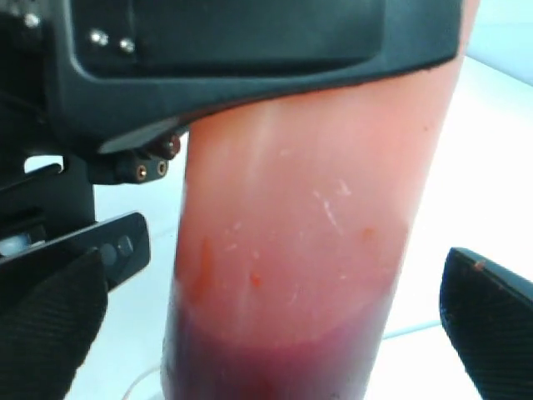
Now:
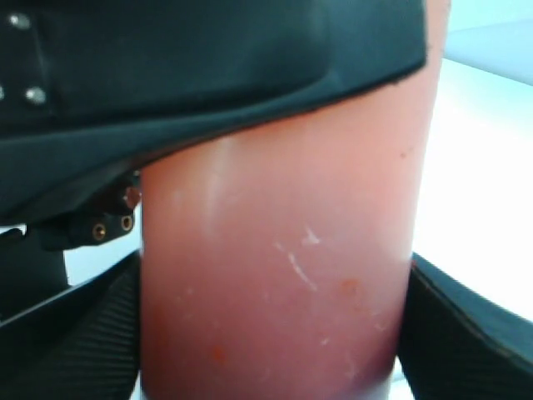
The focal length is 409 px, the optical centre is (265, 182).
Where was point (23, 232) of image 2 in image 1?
[62, 168]
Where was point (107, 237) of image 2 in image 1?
[146, 178]
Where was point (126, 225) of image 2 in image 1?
[161, 170]
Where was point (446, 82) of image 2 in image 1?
[459, 76]
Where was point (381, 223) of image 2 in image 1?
[399, 189]
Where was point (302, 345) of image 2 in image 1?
[320, 280]
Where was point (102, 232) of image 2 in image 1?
[144, 173]
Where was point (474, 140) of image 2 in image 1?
[478, 136]
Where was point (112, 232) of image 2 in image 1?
[150, 175]
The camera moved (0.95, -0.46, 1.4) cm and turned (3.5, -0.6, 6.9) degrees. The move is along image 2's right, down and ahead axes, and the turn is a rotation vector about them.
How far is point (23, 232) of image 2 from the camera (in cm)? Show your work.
In image 1: (62, 168)
Lens distortion: small
With the camera's turn undone = (62, 168) rotated by (-3.5, 0.6, -6.9) degrees = (68, 217)
Disparity in x = 68 − 23 = 45 px
Pixels from centre = 68 − 265 = -197 px
Depth = (focal length × move right − pixels from centre × move ahead) / disparity = (409 × 0.95 − (-197) × 1.4) / 45 = (388.55 − (-275.8)) / 45 = 664.35 / 45 = 14.8 cm
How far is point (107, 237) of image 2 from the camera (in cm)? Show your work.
In image 1: (146, 178)
Lens distortion: small
With the camera's turn undone = (146, 178) rotated by (-3.5, 0.6, -6.9) degrees = (152, 217)
Disparity in x = 152 − 107 = 45 px
Pixels from centre = 152 − 265 = -113 px
Depth = (focal length × move right − pixels from centre × move ahead) / disparity = (409 × 0.95 − (-113) × 1.4) / 45 = (388.55 − (-158.2)) / 45 = 546.75 / 45 = 12.2 cm
